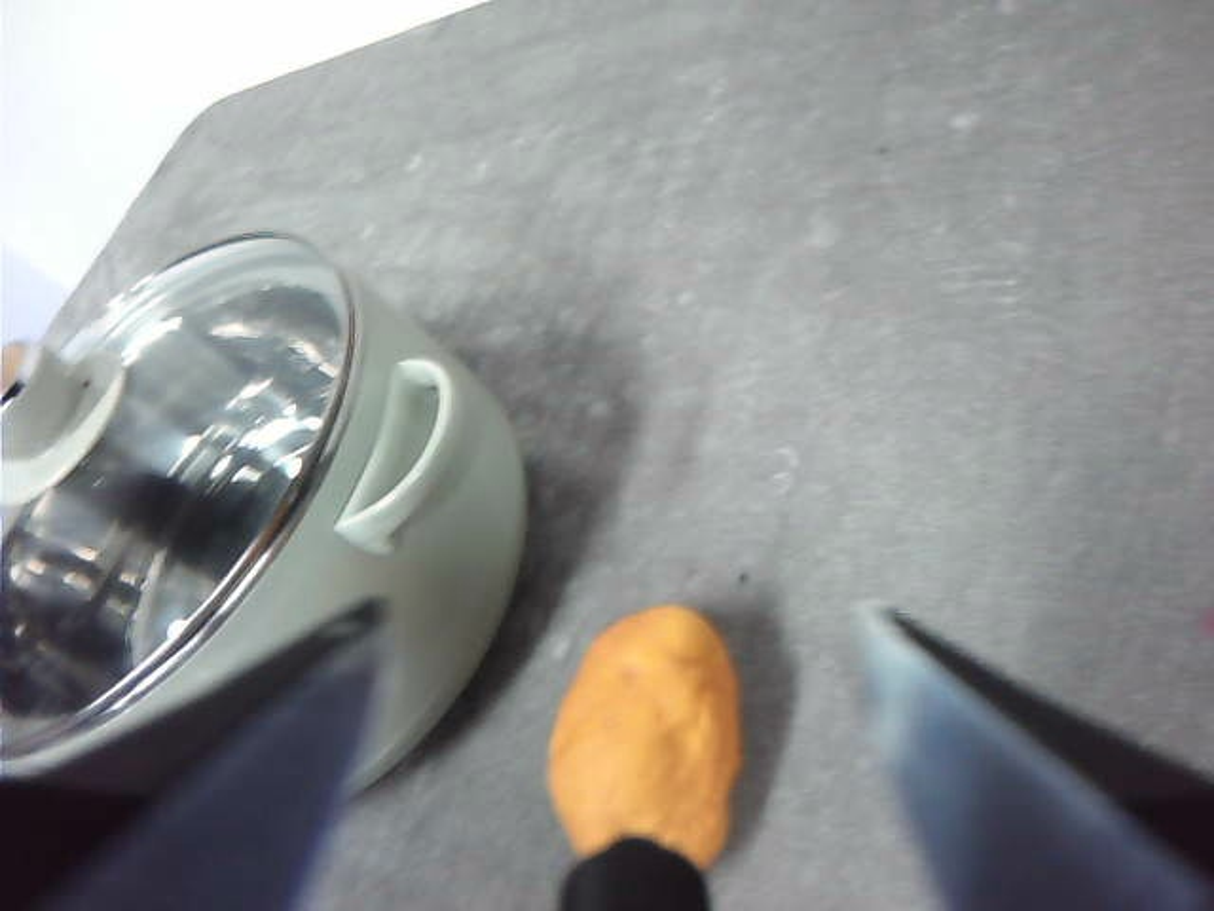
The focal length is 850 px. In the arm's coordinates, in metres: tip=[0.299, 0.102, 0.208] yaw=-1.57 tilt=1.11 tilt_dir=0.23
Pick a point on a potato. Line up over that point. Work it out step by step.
Potato: at (649, 733)
Going straight down, the gripper lands at: (876, 896)
Error right in the picture ≈ -0.055 m
Error up in the picture ≈ 0.043 m
Picture right, in the arm's axes = (cos(yaw), sin(yaw)) = (cos(-1.57), sin(-1.57)) = (0.001, -1.000)
Picture up, in the arm's axes = (-sin(yaw), cos(yaw)) = (1.000, 0.001)
Move = error right × picture right + error up × picture up = -0.055 × (0.001, -1.000) + 0.043 × (1.000, 0.001) = (0.043, 0.055) m
Target = tip + move = (0.299, 0.102) + (0.043, 0.055) = (0.342, 0.157) m
Distance to move = √(0.043² + 0.055²) = 0.070 m
Lined up before moving (within 0.02 m)? 0.070 ≥ 0.02, so no
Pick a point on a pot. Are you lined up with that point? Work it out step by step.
Pot: at (454, 534)
Going straight down, the gripper lands at: (876, 896)
Error right in the picture ≈ -0.130 m
Error up in the picture ≈ 0.128 m
Picture right, in the arm's axes = (cos(yaw), sin(yaw)) = (cos(-1.57), sin(-1.57)) = (0.001, -1.000)
Picture up, in the arm's axes = (-sin(yaw), cos(yaw)) = (1.000, 0.001)
Move = error right × picture right + error up × picture up = -0.130 × (0.001, -1.000) + 0.128 × (1.000, 0.001) = (0.128, 0.130) m
Target = tip + move = (0.299, 0.102) + (0.128, 0.130) = (0.427, 0.232) m
Distance to move = √(0.128² + 0.130²) = 0.182 m
Lined up (within 0.02 m)? 0.182 ≥ 0.02, so no
